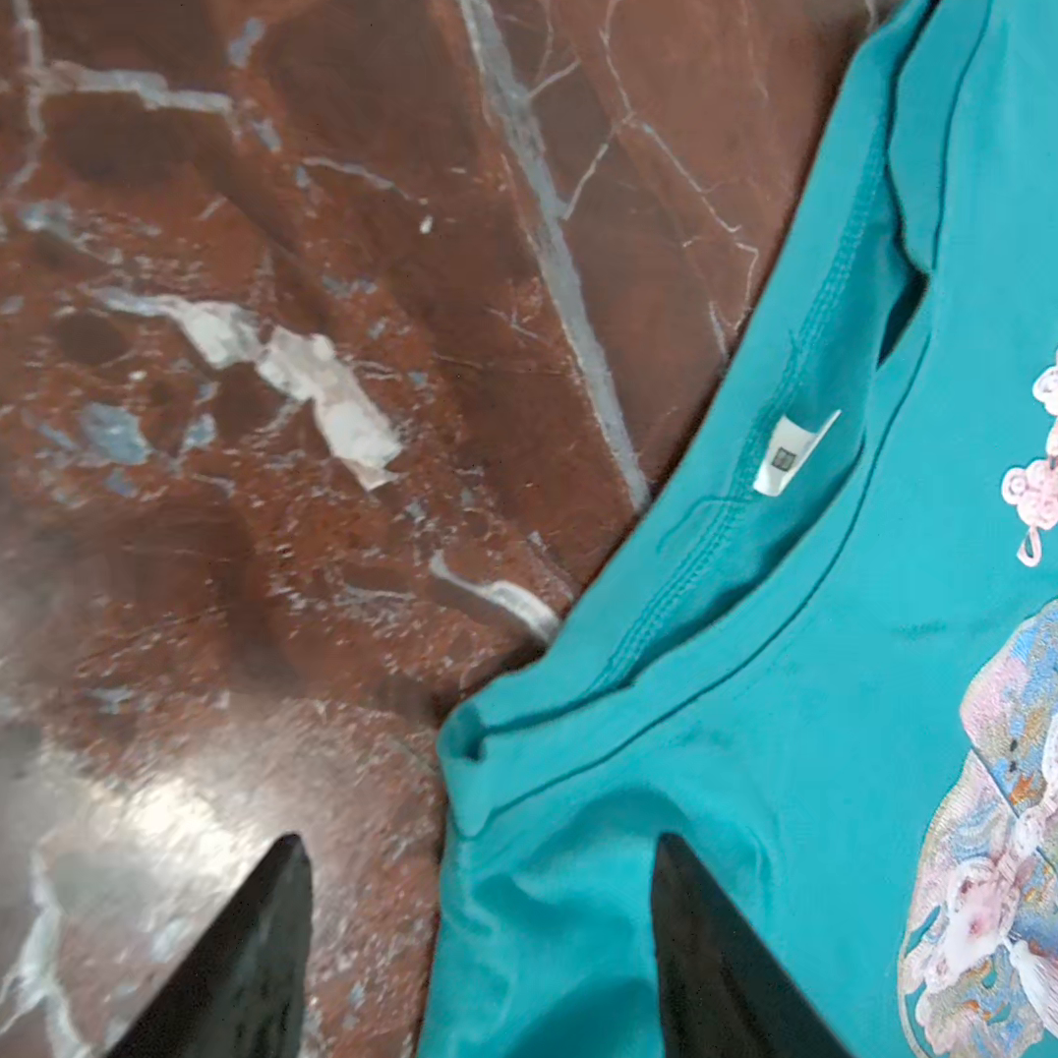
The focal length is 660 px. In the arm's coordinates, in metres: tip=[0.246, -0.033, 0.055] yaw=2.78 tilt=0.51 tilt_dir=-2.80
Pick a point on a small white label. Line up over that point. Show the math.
Small white label: pixel (793, 442)
Going straight down, the gripper lands at: (382, 725)
Offset right in the image: about 0.101 m
Offset up in the image: about 0.051 m
Image right, in the arm's axes = (cos(yaw), sin(yaw)) = (cos(2.78), sin(2.78)) = (-0.935, 0.354)
Image up, in the arm's axes = (-sin(yaw), cos(yaw)) = (-0.354, -0.935)
Move = offset right * image right + offset up * image up = 0.101 * (-0.935, 0.354) + 0.051 * (-0.354, -0.935) = (-0.112, -0.012) m
Target = tip + move = (0.246, -0.033) + (-0.112, -0.012) = (0.134, -0.045) m
Distance to move = sqrt((-0.112)^2 + (-0.012)^2) = 0.113 m
Lined up to begin with (within 0.02 m)? 0.113 >= 0.02, so no
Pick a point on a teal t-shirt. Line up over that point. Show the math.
Teal t-shirt: pixel (1003, 688)
Going straight down, the gripper lands at: (382, 725)
Offset right in the image: about 0.206 m
Offset up in the image: about -0.027 m (as if seen from straight overhead; perspective puts the point's pixel above the landing spot)
Image right, in the arm's axes = (cos(yaw), sin(yaw)) = (cos(2.78), sin(2.78)) = (-0.935, 0.354)
Image up, in the arm's axes = (-sin(yaw), cos(yaw)) = (-0.354, -0.935)
Move = offset right * image right + offset up * image up = 0.206 * (-0.935, 0.354) + (-0.027) * (-0.354, -0.935) = (-0.183, 0.098) m
Target = tip + move = (0.246, -0.033) + (-0.183, 0.098) = (0.063, 0.065) m
Distance to move = sqrt((-0.183)^2 + 0.098^2) = 0.208 m
Lined up to begin with (within 0.02 m)? 0.208 >= 0.02, so no
